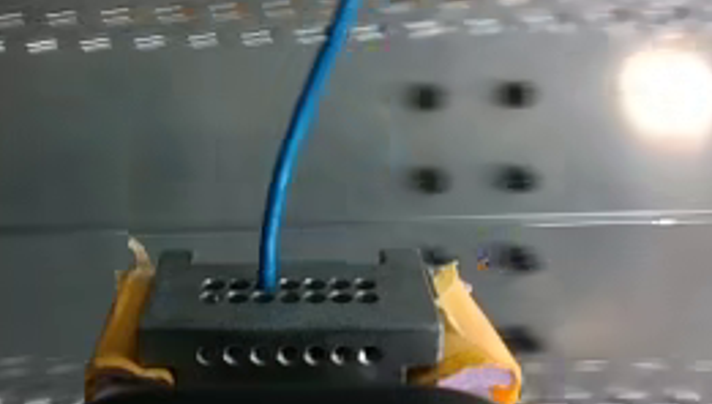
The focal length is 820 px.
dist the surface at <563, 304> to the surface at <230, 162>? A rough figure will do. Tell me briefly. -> ~13 centimetres
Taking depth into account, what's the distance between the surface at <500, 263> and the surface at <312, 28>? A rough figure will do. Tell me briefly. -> Looks like 11 centimetres.
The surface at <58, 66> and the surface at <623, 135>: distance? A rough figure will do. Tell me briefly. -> roughly 20 centimetres
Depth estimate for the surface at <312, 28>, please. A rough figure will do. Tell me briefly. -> Estimated at 29 centimetres.
